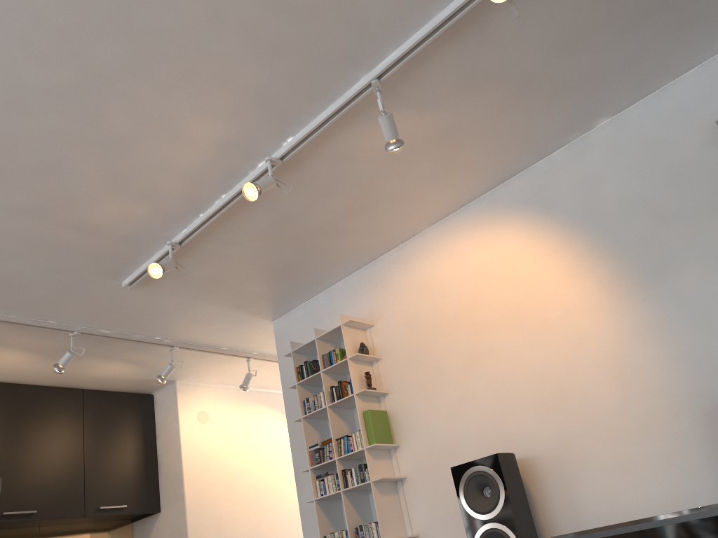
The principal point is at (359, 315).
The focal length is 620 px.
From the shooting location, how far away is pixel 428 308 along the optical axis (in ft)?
12.2

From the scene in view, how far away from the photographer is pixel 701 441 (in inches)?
103

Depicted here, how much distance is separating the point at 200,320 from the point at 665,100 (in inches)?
124

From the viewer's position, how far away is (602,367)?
295cm

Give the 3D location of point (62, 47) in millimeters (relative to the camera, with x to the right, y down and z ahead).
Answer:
(-1034, -935, 2159)

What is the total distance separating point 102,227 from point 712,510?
304 cm

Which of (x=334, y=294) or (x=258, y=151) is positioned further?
(x=334, y=294)

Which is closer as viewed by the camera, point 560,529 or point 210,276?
point 560,529

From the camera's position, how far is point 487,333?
3.41 meters

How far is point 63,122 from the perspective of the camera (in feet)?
8.12

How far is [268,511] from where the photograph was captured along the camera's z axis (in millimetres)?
5641

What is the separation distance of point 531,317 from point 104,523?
418cm

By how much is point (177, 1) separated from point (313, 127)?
2.62 ft

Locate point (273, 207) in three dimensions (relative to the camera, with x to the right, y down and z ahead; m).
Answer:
(-0.46, -0.57, 3.30)

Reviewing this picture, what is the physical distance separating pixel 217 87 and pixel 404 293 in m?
1.80

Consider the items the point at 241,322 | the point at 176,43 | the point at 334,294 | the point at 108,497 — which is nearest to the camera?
the point at 176,43

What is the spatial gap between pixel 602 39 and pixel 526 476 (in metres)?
2.04

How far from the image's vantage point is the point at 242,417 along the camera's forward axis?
5.84 m

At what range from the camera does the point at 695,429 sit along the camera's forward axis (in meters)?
2.64

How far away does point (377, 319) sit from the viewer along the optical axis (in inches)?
156

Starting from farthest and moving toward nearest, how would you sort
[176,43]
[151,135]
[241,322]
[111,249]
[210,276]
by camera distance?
1. [241,322]
2. [210,276]
3. [111,249]
4. [151,135]
5. [176,43]

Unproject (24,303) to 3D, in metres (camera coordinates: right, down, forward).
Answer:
(-2.02, -0.07, 3.74)

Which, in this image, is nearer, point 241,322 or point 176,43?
point 176,43
